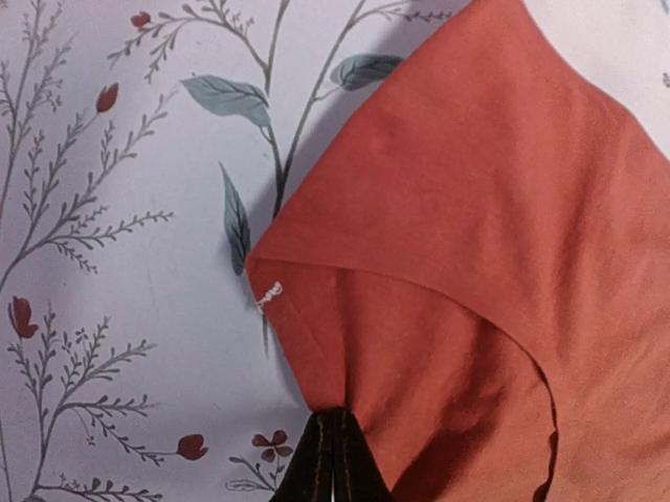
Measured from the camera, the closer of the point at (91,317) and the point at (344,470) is the point at (344,470).
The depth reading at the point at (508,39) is 8.6cm.
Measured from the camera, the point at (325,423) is 8.7cm away.
